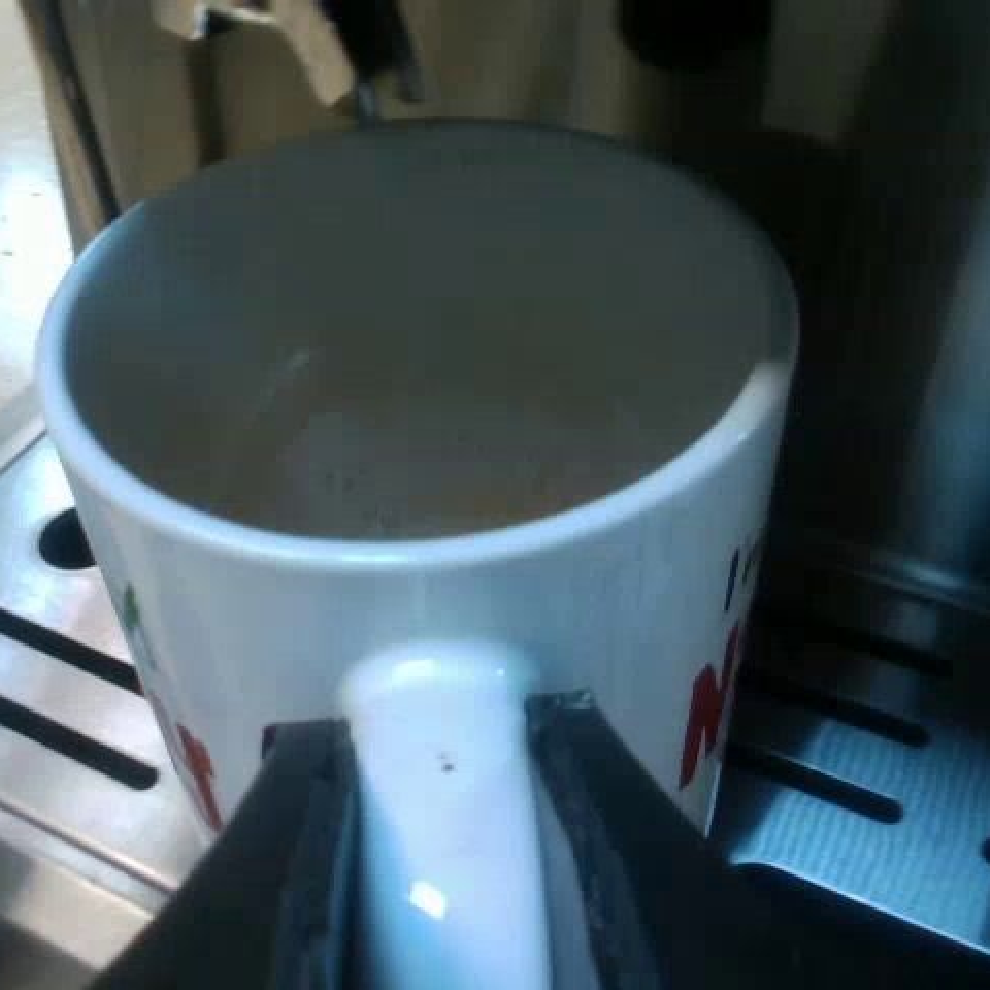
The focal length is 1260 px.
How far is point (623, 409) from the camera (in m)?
0.17
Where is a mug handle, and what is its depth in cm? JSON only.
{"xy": [452, 906], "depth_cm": 9.4}
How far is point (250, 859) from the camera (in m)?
0.08
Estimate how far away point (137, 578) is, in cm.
12.9
